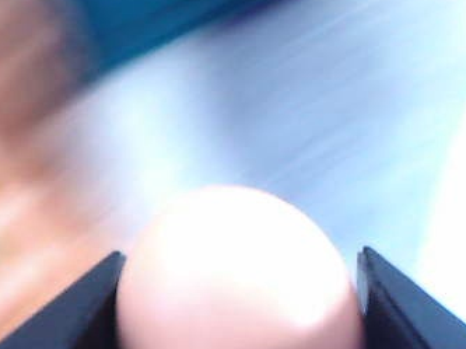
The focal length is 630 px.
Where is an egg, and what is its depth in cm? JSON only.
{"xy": [241, 330], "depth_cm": 9.3}
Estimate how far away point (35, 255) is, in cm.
23.3
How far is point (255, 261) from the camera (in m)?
0.097
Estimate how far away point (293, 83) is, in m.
0.303
